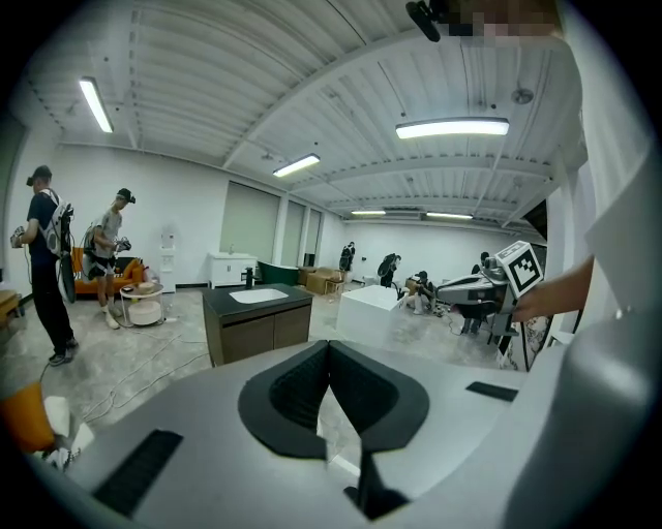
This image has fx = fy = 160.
- What depth does the camera see pixel (269, 243) at (meters)?
= 4.15
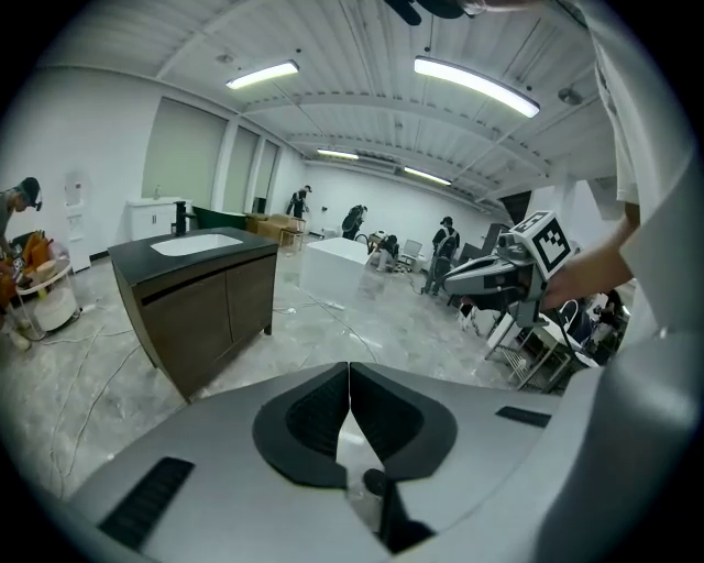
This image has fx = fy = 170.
- What depth does the camera see pixel (382, 299) at (meters)?
= 2.39
